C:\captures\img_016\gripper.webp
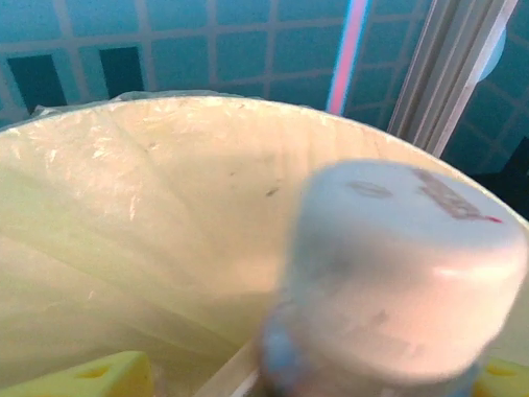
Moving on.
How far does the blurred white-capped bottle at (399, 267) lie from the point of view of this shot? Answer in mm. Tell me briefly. 61 millimetres, roughly.
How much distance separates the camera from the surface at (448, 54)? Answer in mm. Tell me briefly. Approximately 289 millimetres.
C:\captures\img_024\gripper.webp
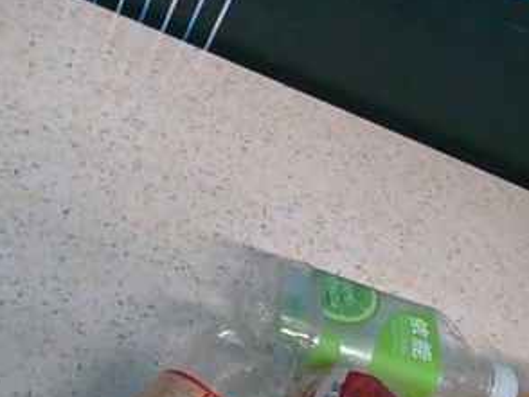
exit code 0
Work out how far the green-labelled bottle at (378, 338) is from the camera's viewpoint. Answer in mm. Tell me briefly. Somewhere near 353 millimetres.
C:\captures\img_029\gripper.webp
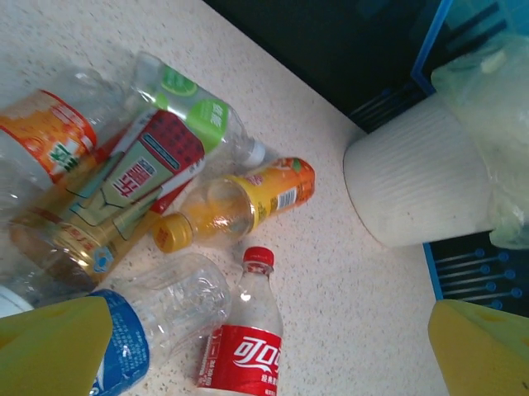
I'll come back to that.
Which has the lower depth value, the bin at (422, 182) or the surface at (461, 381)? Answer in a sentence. That would be the surface at (461, 381).
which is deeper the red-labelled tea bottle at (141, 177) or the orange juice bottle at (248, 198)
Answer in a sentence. I'd go with the orange juice bottle.
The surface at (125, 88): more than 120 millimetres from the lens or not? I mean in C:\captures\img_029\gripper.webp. yes
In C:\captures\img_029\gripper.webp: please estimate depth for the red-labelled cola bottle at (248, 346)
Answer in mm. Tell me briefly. Depth: 242 millimetres.
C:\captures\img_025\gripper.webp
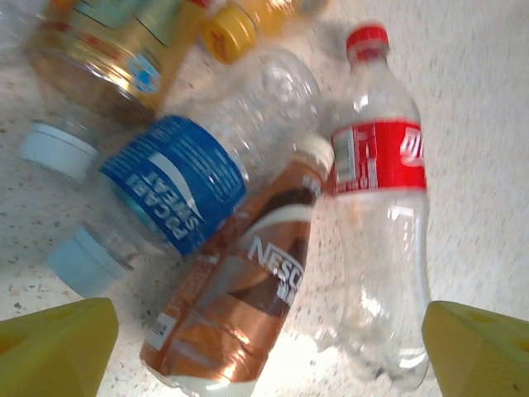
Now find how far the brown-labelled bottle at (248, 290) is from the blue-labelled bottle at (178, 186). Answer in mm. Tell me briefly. About 59 millimetres.
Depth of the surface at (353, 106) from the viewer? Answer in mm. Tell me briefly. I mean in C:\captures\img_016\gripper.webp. Estimated at 324 millimetres.
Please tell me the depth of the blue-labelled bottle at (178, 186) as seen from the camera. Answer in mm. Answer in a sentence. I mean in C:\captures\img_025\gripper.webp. It's roughly 140 millimetres from the lens.
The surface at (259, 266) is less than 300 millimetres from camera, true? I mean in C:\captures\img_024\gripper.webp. no
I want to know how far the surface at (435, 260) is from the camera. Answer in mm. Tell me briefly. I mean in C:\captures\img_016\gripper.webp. Looks like 60 millimetres.
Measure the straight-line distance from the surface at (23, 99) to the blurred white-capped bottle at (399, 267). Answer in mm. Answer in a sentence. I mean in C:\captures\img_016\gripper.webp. It's about 231 millimetres.
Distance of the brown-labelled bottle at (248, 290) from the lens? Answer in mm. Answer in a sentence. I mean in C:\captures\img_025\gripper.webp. I'd estimate 154 millimetres.
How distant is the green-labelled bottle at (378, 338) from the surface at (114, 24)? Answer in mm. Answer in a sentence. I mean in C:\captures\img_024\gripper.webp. That's roughly 311 millimetres.
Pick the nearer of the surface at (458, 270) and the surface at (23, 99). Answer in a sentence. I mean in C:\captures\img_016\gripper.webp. The surface at (458, 270) is nearer the lens.
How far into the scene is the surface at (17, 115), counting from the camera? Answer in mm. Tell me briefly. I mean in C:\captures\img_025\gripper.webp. Depth: 175 millimetres.
